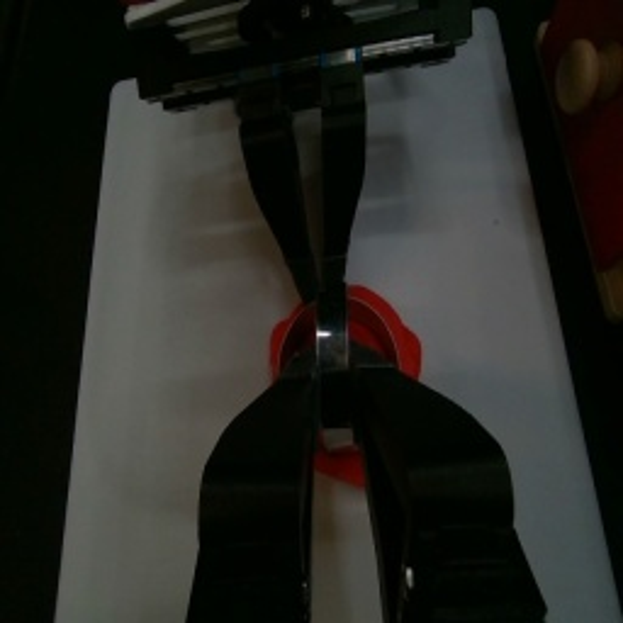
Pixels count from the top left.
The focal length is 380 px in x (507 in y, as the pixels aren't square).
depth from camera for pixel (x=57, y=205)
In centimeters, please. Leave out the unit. 26.2
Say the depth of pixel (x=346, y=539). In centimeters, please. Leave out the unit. 18.9
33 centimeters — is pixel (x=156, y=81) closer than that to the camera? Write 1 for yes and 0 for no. 1
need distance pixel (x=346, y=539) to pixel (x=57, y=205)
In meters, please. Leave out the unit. 0.251
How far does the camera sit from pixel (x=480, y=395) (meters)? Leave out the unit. 0.199
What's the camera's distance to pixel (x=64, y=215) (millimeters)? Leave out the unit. 260
